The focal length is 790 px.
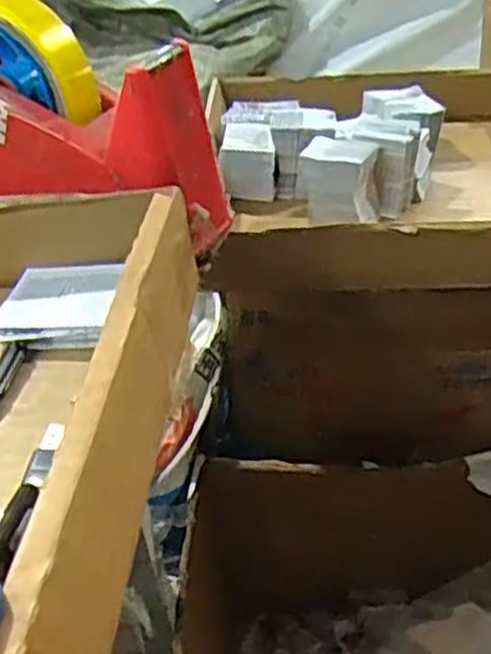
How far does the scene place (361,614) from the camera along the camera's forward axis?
36.60 inches

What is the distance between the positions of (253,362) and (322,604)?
0.35 m

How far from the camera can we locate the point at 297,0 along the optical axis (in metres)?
1.49

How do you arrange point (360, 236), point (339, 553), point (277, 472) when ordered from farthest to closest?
point (339, 553) → point (277, 472) → point (360, 236)

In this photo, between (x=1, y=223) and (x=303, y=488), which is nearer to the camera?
(x=1, y=223)

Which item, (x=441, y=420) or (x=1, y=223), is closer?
(x=1, y=223)

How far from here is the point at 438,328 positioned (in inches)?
29.71

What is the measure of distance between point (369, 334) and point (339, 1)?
2.435 feet

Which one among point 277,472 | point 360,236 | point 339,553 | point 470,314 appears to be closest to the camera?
point 360,236

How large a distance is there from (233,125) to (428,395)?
0.34 meters

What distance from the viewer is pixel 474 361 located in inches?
30.90

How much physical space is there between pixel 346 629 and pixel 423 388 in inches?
12.91

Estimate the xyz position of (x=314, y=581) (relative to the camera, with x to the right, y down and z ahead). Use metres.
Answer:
(0.083, 0.309, 0.940)

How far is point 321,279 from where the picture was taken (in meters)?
0.65

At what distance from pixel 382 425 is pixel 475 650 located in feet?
0.82

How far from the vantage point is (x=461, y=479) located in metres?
0.79

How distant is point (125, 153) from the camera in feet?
1.28

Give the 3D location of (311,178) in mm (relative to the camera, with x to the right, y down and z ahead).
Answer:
(59, -132, 713)

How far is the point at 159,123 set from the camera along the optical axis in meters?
0.38

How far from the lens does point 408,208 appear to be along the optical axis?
754mm

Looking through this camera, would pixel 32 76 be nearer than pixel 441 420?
Yes

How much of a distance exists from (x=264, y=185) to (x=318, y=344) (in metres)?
0.17

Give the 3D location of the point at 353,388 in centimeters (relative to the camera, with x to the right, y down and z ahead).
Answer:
(11.2, 6.5, 82.2)
